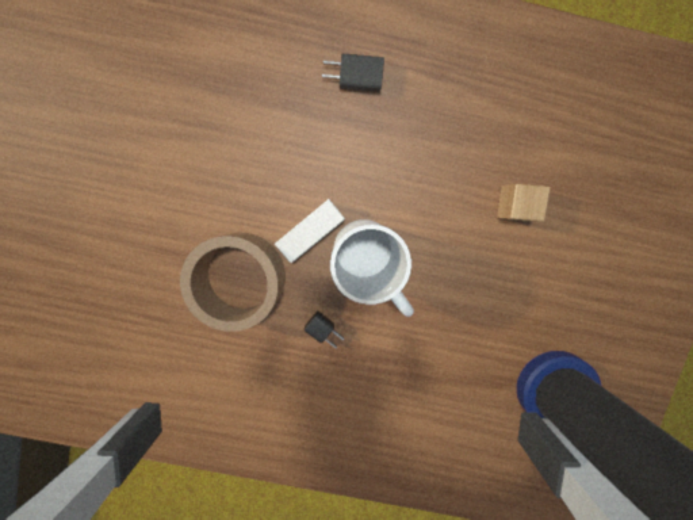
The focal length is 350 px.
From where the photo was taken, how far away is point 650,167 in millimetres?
379

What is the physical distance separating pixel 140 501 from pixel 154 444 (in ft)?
3.76

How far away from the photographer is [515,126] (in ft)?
1.22

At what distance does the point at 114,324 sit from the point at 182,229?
137 mm

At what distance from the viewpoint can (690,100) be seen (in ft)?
1.21

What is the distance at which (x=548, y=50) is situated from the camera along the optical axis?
14.15 inches

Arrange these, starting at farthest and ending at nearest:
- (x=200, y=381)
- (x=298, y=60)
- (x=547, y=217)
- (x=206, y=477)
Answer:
(x=206, y=477) > (x=200, y=381) > (x=547, y=217) > (x=298, y=60)

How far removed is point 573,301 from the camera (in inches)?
15.80

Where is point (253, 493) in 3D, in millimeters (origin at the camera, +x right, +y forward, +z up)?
(-328, 1240, -827)

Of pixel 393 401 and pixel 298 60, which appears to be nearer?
pixel 298 60

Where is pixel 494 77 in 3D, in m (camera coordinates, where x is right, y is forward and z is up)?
(0.154, 0.363, 0.189)

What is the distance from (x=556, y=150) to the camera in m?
0.38

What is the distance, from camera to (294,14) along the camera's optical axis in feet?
1.15

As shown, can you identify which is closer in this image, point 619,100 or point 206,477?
point 619,100

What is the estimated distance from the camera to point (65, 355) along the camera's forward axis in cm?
40.5

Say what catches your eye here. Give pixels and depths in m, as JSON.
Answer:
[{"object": "mug", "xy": [371, 264], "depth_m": 0.388}, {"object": "plug", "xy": [359, 72], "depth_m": 0.344}, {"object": "cube", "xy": [523, 202], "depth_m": 0.349}, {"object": "charger", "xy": [321, 328], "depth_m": 0.381}, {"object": "block", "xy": [310, 230], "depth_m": 0.356}]

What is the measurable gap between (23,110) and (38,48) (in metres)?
0.06

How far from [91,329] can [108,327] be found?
2.1cm
